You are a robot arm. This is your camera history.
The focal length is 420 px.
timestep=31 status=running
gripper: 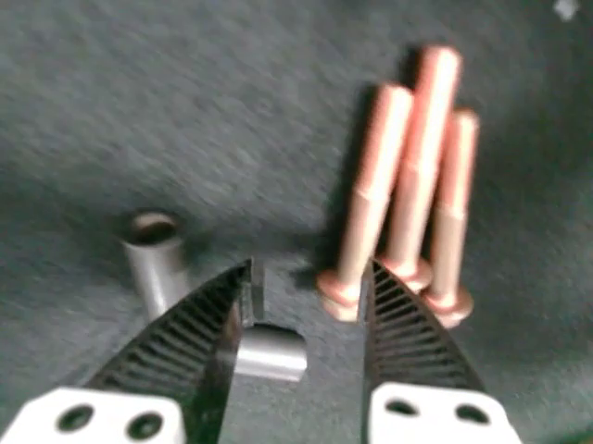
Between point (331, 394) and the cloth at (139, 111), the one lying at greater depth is point (331, 394).
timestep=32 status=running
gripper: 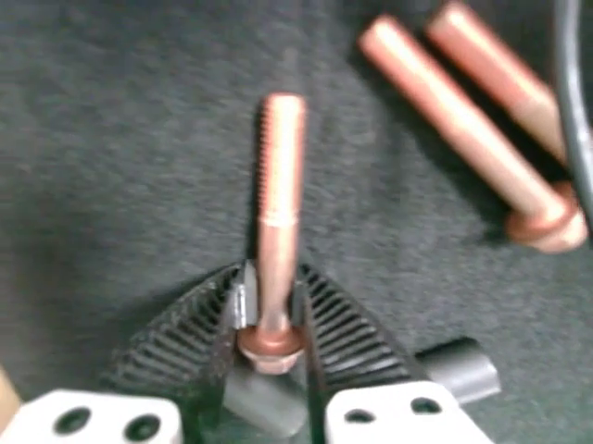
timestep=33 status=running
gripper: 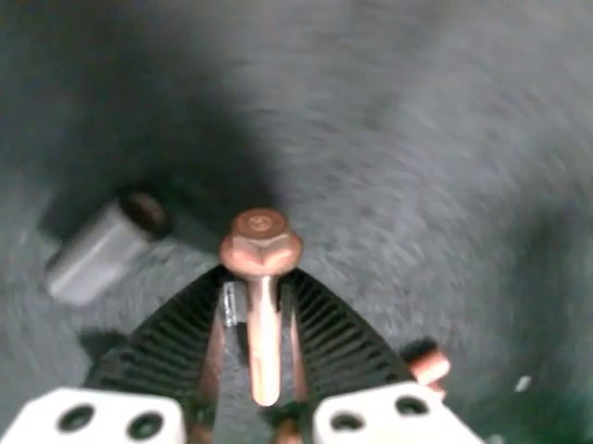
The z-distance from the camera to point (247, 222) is 4.3 inches.
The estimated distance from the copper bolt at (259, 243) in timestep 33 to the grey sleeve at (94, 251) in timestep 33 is 1.9 inches.
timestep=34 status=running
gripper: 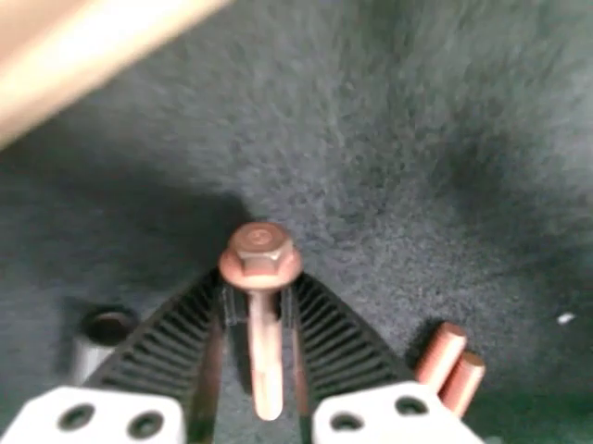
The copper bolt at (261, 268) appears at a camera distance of 4.2 inches.
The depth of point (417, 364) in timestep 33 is 5.6 inches.
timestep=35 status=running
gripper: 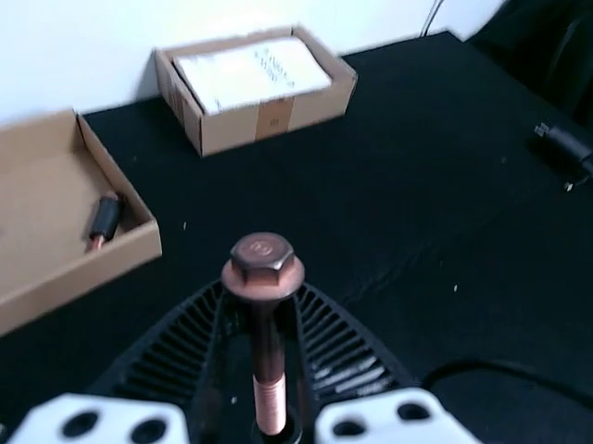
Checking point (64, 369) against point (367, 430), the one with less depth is point (367, 430).
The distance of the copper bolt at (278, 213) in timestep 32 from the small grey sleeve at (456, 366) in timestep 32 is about 3.2 inches.
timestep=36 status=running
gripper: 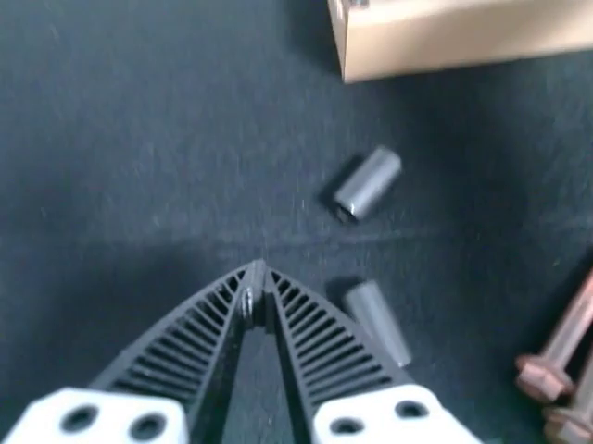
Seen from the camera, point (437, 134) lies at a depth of 8.1 inches.
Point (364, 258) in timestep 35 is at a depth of 14.0 inches.
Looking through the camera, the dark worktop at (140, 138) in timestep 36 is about 8.2 inches away.
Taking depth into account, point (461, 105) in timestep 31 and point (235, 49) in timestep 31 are 2.4 inches apart.
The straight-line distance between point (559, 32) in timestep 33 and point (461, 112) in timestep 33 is 1.0 inches.
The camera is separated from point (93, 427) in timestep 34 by 2.7 inches.
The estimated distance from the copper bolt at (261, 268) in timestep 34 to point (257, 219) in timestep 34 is 0.7 inches.
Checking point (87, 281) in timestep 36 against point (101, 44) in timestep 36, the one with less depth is point (87, 281) in timestep 36.
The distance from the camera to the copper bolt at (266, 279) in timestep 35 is 4.4 inches.
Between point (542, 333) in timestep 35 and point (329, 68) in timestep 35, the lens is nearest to point (542, 333) in timestep 35.
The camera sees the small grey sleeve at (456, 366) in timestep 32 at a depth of 5.5 inches.
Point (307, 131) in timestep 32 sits 4.4 inches from the camera.
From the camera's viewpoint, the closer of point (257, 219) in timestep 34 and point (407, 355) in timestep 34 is point (257, 219) in timestep 34.
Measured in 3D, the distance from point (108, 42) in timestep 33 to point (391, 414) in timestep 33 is 3.8 inches.
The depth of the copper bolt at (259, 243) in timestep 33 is 4.2 inches.
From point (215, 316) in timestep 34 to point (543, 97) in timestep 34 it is 3.8 inches.
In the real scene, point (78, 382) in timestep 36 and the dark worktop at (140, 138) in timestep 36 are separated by 4.4 inches, point to point.
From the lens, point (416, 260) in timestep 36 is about 7.2 inches away.
